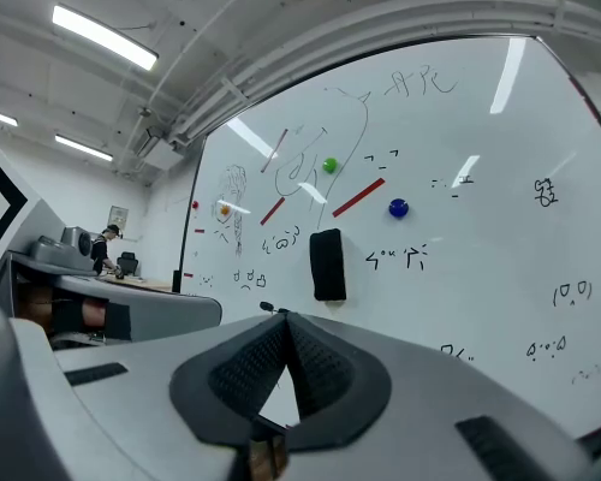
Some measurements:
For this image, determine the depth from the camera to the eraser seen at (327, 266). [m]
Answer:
~0.291 meters.
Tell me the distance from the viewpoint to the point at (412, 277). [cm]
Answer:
~24.5 centimeters.
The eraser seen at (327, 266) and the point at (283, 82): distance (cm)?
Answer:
~180.1 centimeters.
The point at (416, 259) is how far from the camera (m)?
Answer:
~0.246 meters.
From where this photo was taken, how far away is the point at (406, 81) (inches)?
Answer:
~10.7 inches.
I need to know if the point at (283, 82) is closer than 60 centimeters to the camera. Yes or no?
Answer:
No.
